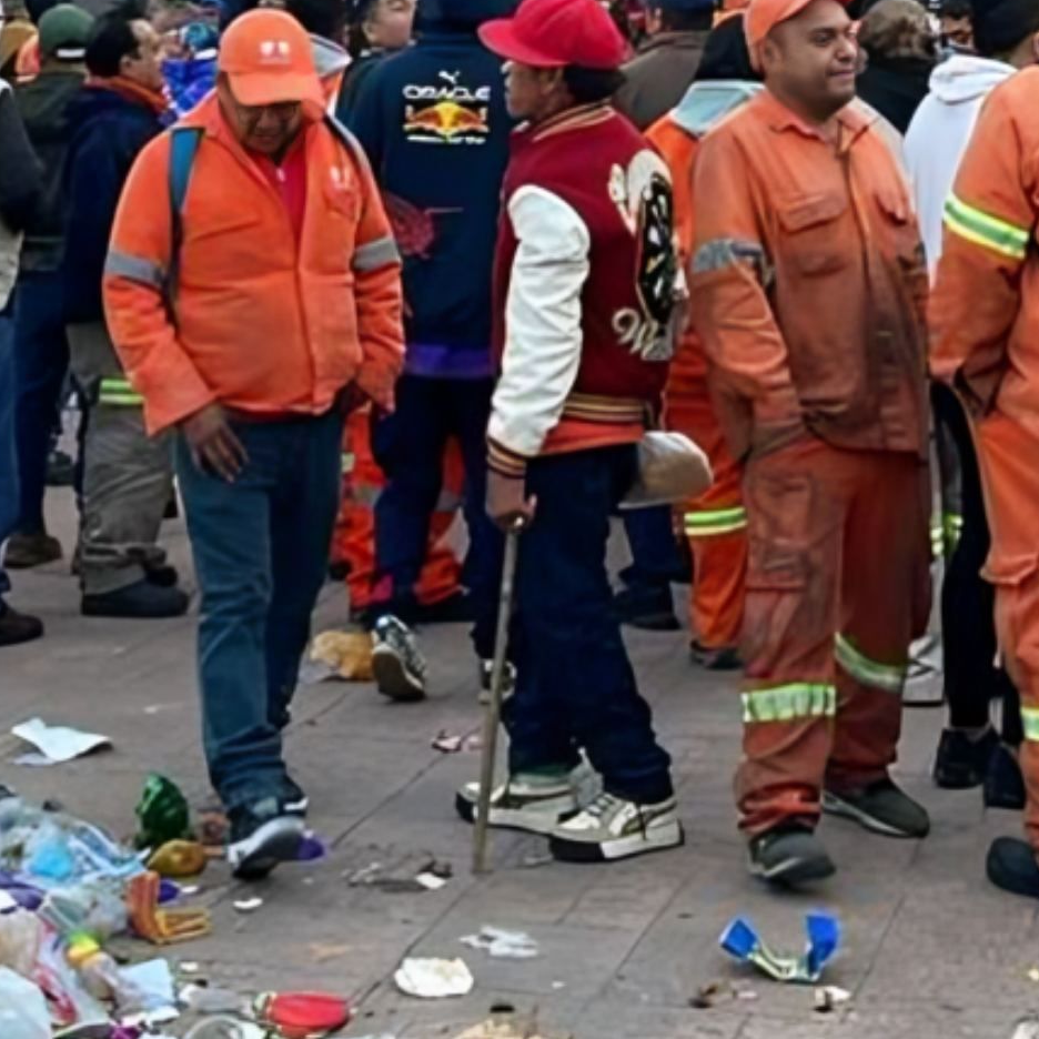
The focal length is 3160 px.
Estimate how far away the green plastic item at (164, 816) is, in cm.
739.5
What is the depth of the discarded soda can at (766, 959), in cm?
641.8
